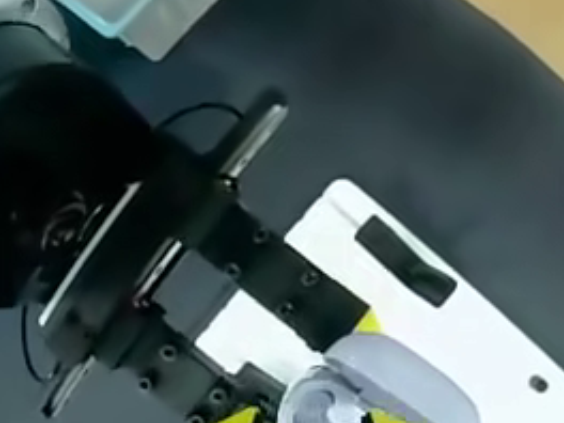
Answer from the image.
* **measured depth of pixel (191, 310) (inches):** 12.2
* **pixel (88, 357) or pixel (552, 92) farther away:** pixel (552, 92)
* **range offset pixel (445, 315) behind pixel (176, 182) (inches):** 5.7
